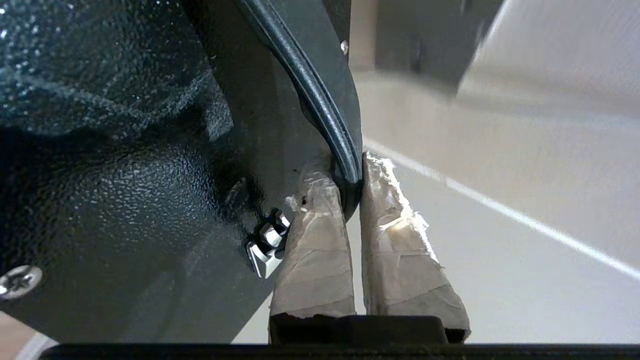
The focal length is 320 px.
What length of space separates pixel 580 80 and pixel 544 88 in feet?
0.082

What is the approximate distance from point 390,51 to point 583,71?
15.3cm

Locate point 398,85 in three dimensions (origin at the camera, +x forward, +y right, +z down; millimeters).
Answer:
(346, 87, -104)

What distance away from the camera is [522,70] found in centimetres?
25.1

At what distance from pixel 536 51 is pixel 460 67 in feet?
0.199

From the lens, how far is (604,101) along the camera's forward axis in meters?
0.236

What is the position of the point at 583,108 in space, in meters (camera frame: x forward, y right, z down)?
(0.250, 0.212, -0.058)

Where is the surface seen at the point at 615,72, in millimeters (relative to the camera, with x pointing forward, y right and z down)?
(214, 203, -75)

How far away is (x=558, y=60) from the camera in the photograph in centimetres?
22.9

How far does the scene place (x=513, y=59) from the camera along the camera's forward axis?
248 millimetres

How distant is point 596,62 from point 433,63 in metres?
0.119

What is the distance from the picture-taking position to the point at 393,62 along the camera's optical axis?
12.53 inches

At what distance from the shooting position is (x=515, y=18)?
0.218m

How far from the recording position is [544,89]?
0.255m

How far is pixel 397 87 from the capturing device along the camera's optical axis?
351mm

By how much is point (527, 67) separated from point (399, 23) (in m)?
0.108

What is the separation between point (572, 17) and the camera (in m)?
0.199
